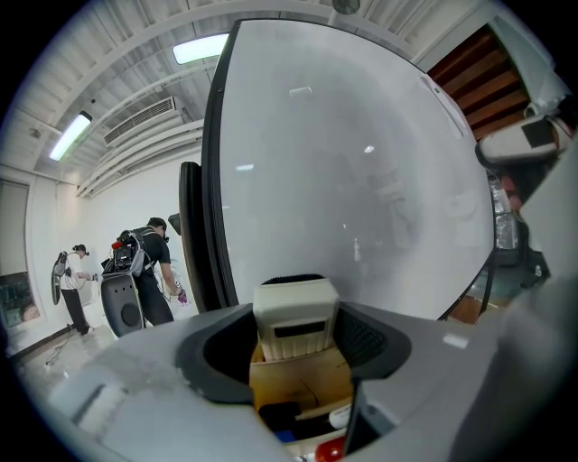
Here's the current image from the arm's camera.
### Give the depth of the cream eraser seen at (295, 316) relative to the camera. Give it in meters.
0.082 meters.

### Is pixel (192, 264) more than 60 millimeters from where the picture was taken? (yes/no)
Yes.

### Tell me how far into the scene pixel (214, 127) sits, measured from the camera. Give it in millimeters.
114 millimeters.

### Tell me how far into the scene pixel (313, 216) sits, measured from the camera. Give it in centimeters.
14.0 centimeters.

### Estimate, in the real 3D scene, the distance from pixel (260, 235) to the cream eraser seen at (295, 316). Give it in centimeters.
7.4 centimeters.

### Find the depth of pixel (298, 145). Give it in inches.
5.3 inches.

